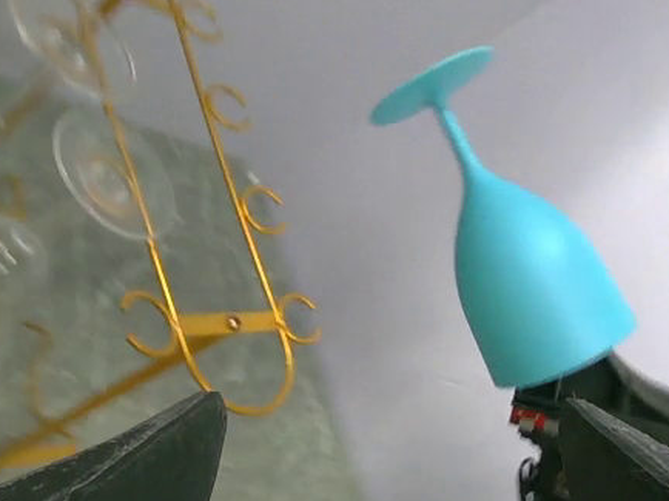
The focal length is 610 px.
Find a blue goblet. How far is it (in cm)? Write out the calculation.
Position in the image: (544, 305)
Edge pixels: (426, 72), (574, 370)
Span in pixels = sqrt((574 - 426)^2 + (370 - 72)^2) = 333 px
True span: about 17.0 cm
Depth = focal length * true span / span in pixels = 610 * 17.0 / 333 = 31.1 cm
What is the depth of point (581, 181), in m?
0.85
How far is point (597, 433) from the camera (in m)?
0.11
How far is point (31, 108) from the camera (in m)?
0.69
